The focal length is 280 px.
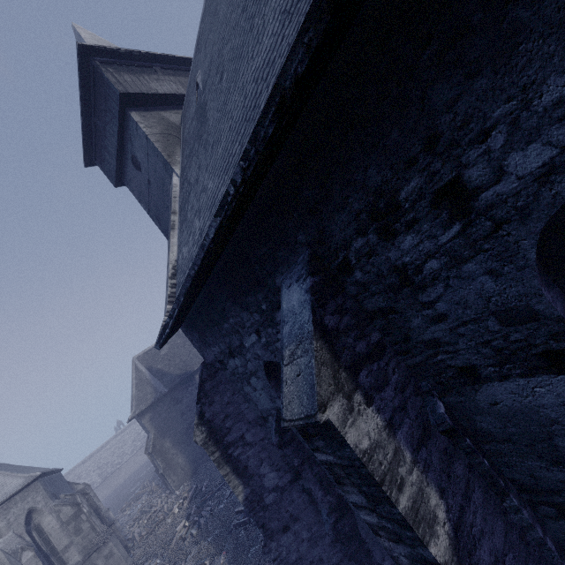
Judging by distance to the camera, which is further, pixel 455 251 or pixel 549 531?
pixel 549 531

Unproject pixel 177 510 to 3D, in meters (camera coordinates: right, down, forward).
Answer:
(-6.58, 14.36, 17.78)

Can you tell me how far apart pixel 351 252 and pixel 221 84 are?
3.89 meters

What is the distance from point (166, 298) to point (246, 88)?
5060 mm

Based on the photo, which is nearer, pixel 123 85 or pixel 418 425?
pixel 418 425

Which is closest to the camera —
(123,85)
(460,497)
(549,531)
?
(460,497)

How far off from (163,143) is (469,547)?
1053 centimetres

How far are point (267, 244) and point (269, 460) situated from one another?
5.21 metres

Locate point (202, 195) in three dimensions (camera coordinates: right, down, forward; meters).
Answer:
(-1.45, -1.58, 5.14)

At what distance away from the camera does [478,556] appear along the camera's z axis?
239 cm

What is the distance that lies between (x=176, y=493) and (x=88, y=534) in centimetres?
669

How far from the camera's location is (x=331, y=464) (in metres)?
2.67

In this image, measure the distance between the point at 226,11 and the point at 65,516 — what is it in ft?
79.9

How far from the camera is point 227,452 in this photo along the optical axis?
20.8 ft

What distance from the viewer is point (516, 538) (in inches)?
105

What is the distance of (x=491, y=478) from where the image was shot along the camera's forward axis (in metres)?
2.79

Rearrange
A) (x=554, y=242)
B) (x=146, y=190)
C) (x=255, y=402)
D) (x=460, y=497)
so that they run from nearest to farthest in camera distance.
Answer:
(x=554, y=242)
(x=460, y=497)
(x=255, y=402)
(x=146, y=190)

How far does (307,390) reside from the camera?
8.37 feet

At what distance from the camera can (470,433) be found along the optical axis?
2.95m

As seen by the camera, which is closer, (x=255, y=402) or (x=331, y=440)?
(x=331, y=440)

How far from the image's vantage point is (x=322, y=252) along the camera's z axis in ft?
10.2

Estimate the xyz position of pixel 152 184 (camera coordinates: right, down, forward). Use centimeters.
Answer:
(-444, -335, 962)

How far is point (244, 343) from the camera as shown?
17.1 feet
